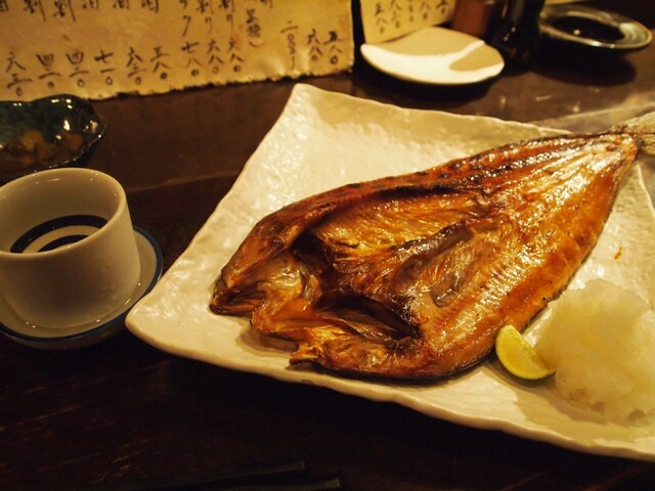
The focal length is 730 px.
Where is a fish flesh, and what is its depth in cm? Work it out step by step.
Position in the image: (428, 257)
Edge pixels: (216, 312), (637, 152)
Apparent span = sqrt((637 - 216)**2 + (312 - 152)**2) = 450 px
True span ~ 26.0 cm
Distance from the camera = focal length * true span / apparent span = 730 * 26.0 / 450 = 42.2 cm
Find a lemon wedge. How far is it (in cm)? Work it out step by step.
Position in the image: (519, 355)
Edge pixels: (498, 331), (541, 378)
Apparent span = sqrt((541 - 498)**2 + (378 - 331)**2) = 64 px
True span ~ 3.4 cm
Distance from the camera = focal length * true span / apparent span = 730 * 3.4 / 64 = 38.8 cm
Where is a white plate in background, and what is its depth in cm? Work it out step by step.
Position in the image: (435, 57)
Edge pixels: (361, 53), (503, 60)
Apparent span = sqrt((503 - 361)**2 + (60 - 53)**2) = 142 px
True span ~ 13.5 cm
Distance from the camera = focal length * true span / apparent span = 730 * 13.5 / 142 = 69.4 cm
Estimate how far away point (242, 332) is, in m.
0.402
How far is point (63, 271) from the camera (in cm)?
37.0
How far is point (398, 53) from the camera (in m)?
0.694
